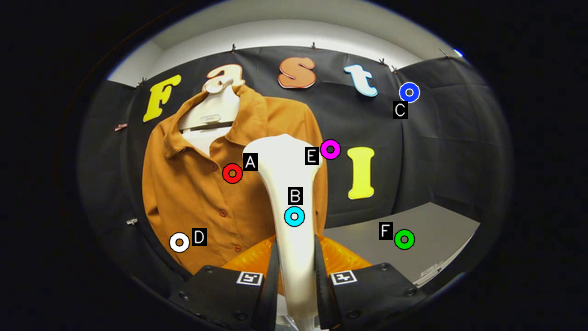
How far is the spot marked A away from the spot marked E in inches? 22.6
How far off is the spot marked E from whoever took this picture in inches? 28.8
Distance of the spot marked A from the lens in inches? 9.9
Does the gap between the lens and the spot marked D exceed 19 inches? no
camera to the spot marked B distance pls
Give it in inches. 4.6
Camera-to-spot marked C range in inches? 27.5
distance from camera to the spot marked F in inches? 11.4
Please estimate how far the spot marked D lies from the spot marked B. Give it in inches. 12.9
